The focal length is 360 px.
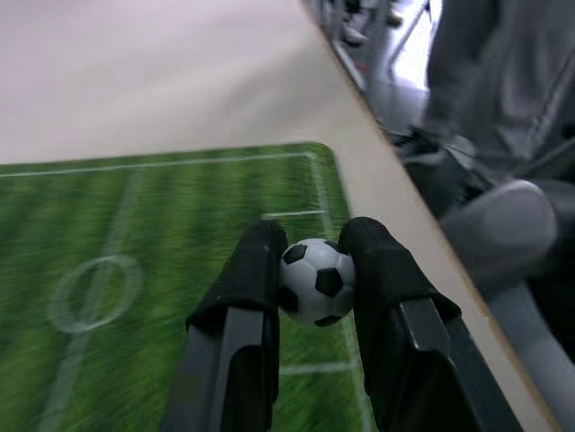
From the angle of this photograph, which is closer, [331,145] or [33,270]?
[33,270]

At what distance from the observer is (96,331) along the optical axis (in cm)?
14.6

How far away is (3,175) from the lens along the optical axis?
9.35 inches

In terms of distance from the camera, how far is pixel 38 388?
13.2cm

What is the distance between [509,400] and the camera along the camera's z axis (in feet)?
0.384

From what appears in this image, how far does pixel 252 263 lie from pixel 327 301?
0.066 ft

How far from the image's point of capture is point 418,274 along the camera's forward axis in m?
0.069

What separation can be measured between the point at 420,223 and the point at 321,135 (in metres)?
0.096

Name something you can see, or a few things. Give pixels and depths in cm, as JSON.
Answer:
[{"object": "soccer ball", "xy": [314, 279], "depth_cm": 8.1}]

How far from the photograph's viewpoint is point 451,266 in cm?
15.6

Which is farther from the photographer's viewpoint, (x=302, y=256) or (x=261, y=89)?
(x=261, y=89)

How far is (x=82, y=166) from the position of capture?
0.772 ft

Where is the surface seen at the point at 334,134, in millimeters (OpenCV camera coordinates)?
(32, -56, 238)

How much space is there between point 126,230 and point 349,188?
4.84 inches

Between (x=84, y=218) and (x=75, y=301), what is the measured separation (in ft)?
0.190

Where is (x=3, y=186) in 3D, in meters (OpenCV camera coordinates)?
(-0.184, -0.020, 0.226)

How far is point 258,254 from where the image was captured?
76mm

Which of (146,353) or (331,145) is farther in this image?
(331,145)
